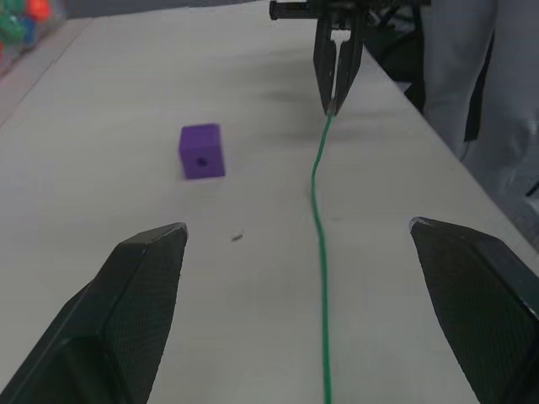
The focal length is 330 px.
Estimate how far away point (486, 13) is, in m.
0.696
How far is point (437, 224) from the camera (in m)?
0.090
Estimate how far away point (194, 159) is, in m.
0.247
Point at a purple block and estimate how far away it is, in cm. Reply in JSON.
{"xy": [200, 151], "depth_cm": 24.3}
